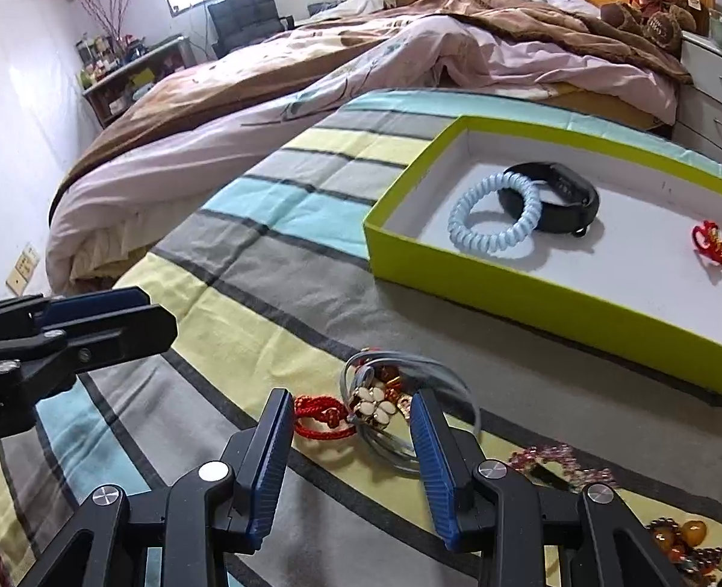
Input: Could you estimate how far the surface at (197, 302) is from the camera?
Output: 20.7 centimeters
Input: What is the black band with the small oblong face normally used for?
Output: Tracking fitness and telling time
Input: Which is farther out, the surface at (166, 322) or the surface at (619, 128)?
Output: the surface at (619, 128)
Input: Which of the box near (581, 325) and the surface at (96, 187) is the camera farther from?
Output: the surface at (96, 187)
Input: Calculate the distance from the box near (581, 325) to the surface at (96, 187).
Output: 70.6 centimeters
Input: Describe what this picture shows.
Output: A robotic gripper reaches toward a small pile of bracelets and trinkets on a striped cloth, beside a green-edged tray holding a few accessories, with a bed in the background.
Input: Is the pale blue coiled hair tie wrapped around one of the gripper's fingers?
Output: No, it is lying in the tray.
